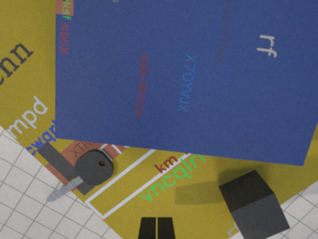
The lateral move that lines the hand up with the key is 4.3cm to the left.
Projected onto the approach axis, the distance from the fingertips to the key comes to 2.1cm.
